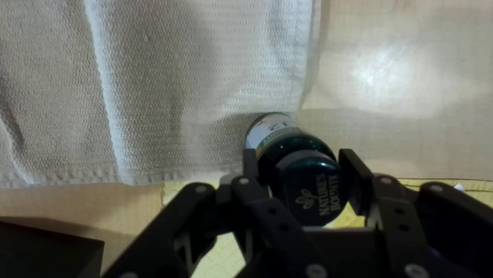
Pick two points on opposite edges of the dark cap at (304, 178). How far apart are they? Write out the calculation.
Physical size ≈ 4.1 cm
Opposite edges: (284, 157), (338, 214)
Size in the image = √((338 - 284)² + (214 - 157)²) = 79 px
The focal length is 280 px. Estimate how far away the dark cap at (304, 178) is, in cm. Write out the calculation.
Depth = focal length · physical size / size in the image = 280 · 4.1 / 79 = 14.5 cm
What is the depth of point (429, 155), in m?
0.26
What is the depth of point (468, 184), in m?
0.27
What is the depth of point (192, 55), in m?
0.23
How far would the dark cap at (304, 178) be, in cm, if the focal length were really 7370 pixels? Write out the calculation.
Depth = focal length · physical size / size in the image = 7370 · 4.1 / 79 = 382.5 cm
